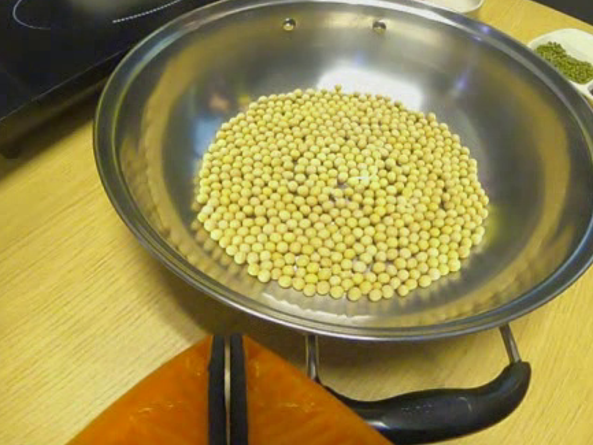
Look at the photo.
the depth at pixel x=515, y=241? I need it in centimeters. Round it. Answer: 22 cm.
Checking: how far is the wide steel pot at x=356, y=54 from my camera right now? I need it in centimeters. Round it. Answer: 30 cm.
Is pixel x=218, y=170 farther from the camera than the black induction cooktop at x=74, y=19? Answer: No.
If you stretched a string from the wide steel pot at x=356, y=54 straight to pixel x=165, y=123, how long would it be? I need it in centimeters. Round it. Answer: 15 cm.
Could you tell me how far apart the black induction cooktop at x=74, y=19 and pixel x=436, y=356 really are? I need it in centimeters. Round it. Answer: 38 cm.
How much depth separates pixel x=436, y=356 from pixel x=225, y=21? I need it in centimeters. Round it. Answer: 5 cm.
